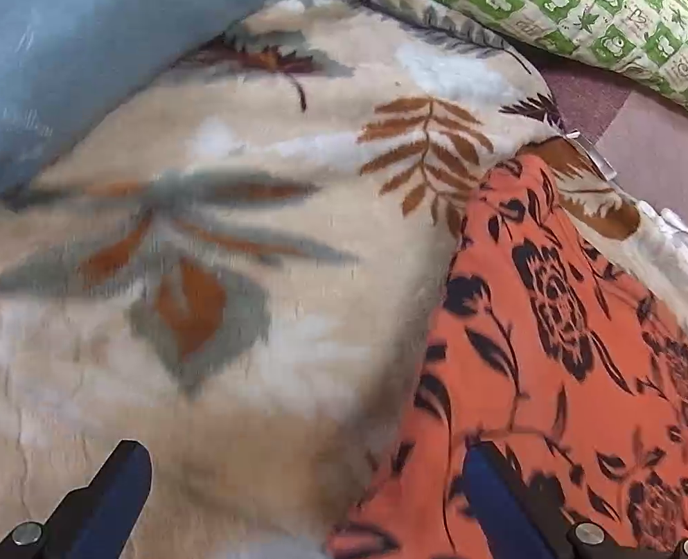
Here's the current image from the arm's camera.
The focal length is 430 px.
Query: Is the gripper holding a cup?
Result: No, it isn't.
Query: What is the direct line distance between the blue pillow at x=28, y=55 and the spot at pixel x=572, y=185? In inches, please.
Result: About 16.8 inches
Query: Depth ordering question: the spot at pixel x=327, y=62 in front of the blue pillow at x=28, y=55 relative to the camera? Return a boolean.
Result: False
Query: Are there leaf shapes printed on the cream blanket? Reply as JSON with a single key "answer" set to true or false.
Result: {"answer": true}
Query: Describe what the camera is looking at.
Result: The camera looks down on a cream blanket printed with brown and grey-green leaves. Other fabric items lie around it, including an orange-red cloth with a dark floral pattern, something plain blue and a green-and-white patterned item. Two gripper fingers show at the bottom of the view.
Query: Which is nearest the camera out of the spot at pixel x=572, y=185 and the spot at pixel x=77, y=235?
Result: The spot at pixel x=77, y=235
